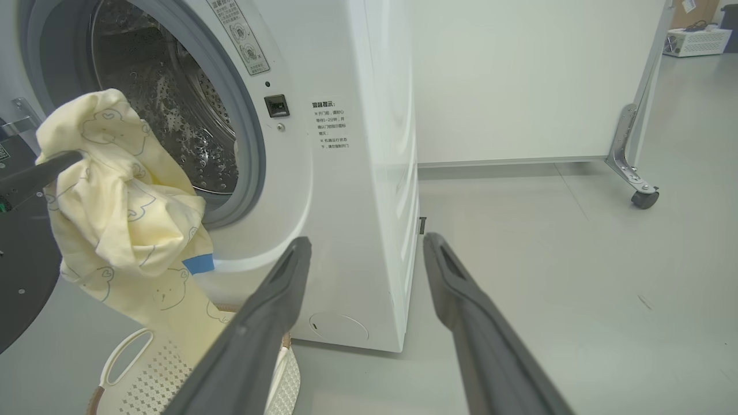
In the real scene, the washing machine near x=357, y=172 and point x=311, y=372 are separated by 16.6 inches, point to point.
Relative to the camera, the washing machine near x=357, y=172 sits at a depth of 11.8 inches.
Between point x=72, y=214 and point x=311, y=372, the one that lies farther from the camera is point x=311, y=372.
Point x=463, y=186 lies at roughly 37.7 inches from the camera.
